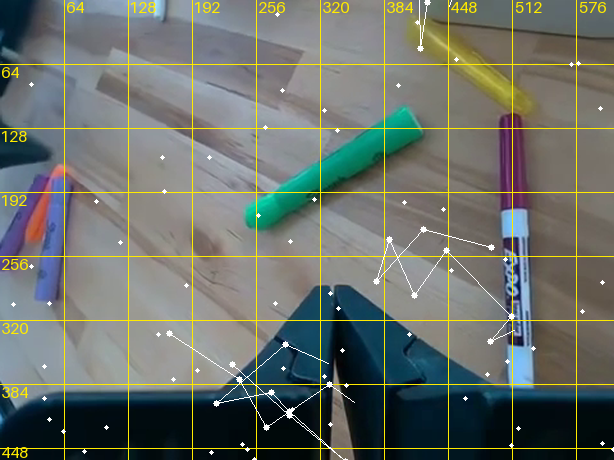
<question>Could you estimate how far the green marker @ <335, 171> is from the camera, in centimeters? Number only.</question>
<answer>24.1</answer>
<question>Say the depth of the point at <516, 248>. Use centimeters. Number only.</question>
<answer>19.3</answer>
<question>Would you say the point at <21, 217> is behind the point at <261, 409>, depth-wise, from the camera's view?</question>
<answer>yes</answer>
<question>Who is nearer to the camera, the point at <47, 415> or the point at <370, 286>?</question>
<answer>point at <47, 415></answer>
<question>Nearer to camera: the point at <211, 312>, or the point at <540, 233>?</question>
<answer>point at <540, 233></answer>
